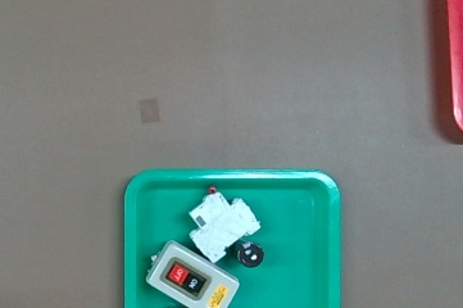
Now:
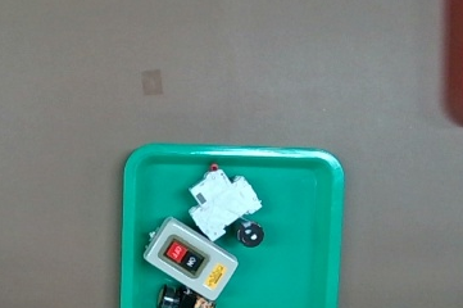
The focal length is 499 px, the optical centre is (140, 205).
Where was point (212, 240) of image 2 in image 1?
[213, 262]
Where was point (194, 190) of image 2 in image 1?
[193, 213]
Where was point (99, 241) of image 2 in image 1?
[102, 267]
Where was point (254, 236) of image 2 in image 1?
[254, 257]
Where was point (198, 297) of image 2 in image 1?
out of view
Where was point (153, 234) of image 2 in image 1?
[154, 257]
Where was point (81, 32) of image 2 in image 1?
[79, 65]
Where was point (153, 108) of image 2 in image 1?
[151, 135]
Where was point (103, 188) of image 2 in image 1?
[104, 214]
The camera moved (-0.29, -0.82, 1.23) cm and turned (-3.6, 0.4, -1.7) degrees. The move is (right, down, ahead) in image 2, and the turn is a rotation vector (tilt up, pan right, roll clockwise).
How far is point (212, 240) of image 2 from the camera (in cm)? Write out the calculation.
Match in image 1: (213, 262)
Lens distortion: small
Corrected for the turn = (213, 262) rotated by (3.6, -0.4, 1.7) degrees = (208, 232)
Parallax in y = 232 - 240 = -8 px, too small to triangulate
Depth ≈ 58.6 cm
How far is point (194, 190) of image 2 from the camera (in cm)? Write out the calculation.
Match in image 1: (193, 213)
Lens distortion: small
Corrected for the turn = (193, 213) rotated by (3.6, -0.4, 1.7) degrees = (190, 183)
Parallax in y = 183 - 190 = -7 px, too small to triangulate
Depth ≈ 58.3 cm
